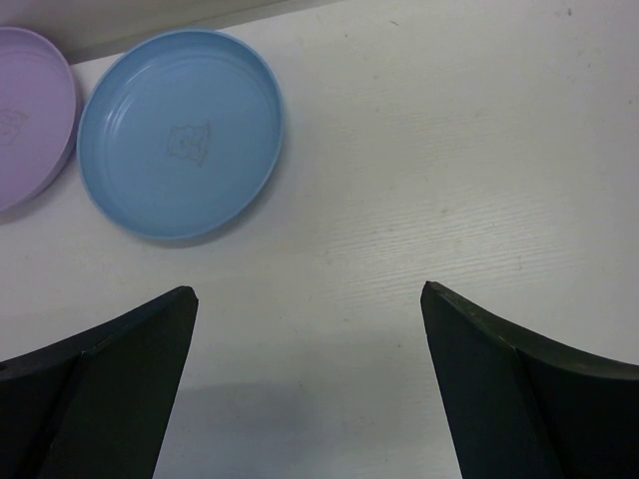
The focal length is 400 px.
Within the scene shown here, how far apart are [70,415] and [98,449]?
0.049 ft

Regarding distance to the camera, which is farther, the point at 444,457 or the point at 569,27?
the point at 569,27

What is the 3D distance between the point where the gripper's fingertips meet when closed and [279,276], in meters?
0.19

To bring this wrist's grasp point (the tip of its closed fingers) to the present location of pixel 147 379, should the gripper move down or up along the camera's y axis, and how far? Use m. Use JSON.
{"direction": "down", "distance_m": 0.019}

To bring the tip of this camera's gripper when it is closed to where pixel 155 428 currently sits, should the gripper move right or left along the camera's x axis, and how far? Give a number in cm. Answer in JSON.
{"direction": "left", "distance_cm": 4.3}

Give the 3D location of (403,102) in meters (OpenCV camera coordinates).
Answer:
(0.073, -0.123, 0.347)

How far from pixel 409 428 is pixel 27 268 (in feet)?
1.25

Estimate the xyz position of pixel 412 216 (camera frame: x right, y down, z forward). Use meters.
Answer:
(0.076, -0.022, 0.329)

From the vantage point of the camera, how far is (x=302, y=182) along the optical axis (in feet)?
1.15

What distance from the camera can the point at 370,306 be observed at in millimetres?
323

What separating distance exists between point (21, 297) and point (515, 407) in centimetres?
44.4

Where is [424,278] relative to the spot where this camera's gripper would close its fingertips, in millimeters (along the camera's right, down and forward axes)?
(89, 10, 171)

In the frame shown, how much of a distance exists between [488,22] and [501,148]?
118mm

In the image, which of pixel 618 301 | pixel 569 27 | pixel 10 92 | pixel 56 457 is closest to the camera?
pixel 56 457

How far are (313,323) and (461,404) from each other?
0.740 feet

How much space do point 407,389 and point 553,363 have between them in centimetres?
25.5

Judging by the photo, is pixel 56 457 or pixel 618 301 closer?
pixel 56 457

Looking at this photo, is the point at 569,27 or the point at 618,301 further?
the point at 569,27

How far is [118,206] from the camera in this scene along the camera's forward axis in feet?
1.19

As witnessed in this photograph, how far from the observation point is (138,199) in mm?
364

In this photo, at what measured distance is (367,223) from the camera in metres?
0.33

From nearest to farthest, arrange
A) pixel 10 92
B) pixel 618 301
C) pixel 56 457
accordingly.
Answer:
pixel 56 457 < pixel 618 301 < pixel 10 92

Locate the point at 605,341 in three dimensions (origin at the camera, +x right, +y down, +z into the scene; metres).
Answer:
(0.212, 0.074, 0.291)

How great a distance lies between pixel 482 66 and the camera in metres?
0.34

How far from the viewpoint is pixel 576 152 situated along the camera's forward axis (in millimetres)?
317

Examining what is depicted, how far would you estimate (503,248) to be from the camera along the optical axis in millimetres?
314

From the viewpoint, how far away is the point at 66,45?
16.57 inches
